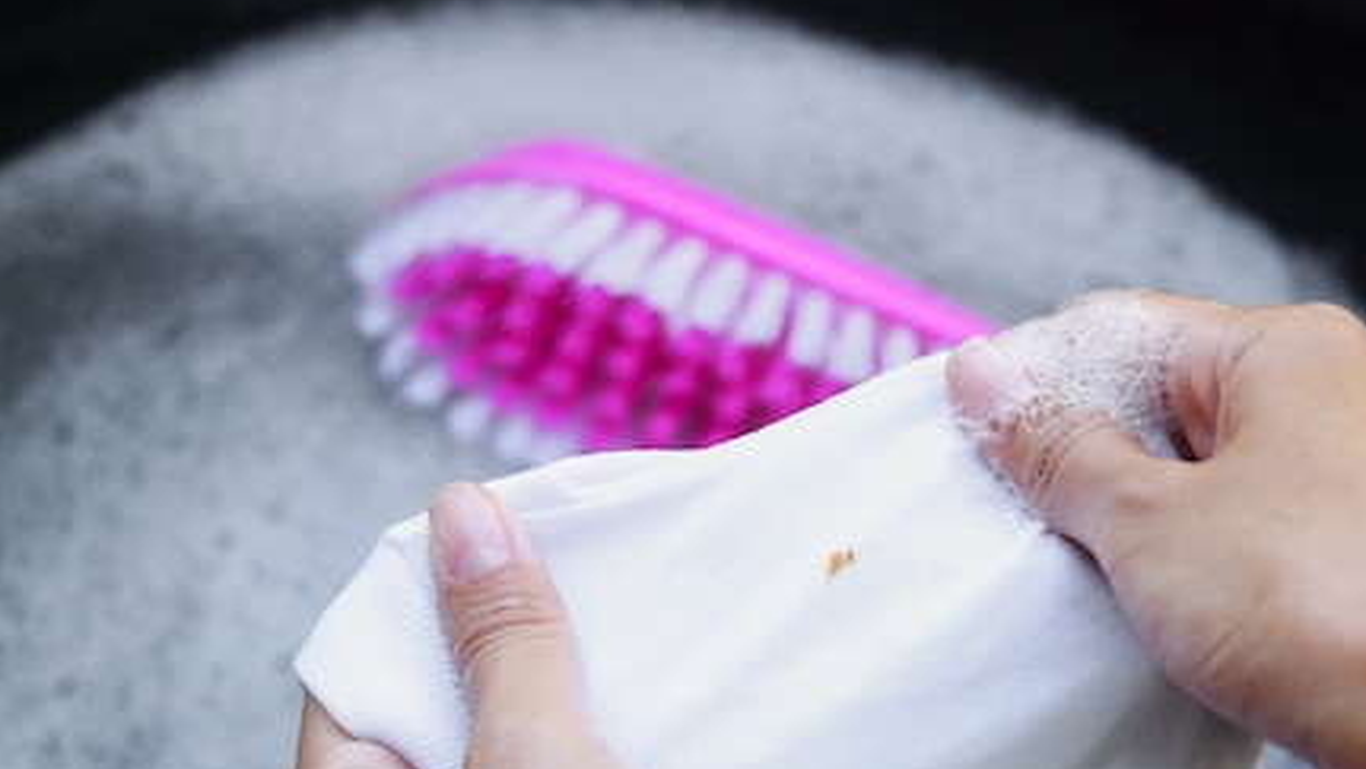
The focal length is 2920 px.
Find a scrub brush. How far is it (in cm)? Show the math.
Position in the image: (624, 306)
Edge pixels: (363, 287), (986, 332)
Size in pixels = sqrt((986 - 363)^2 + (332 - 287)^2) = 625 px
Actual size: about 13.0 cm
Distance = focal length * actual size / size in pixels = 2920 * 13.0 / 625 = 60.7 cm
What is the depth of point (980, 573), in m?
0.42
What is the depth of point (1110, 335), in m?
0.43
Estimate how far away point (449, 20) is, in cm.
69.7
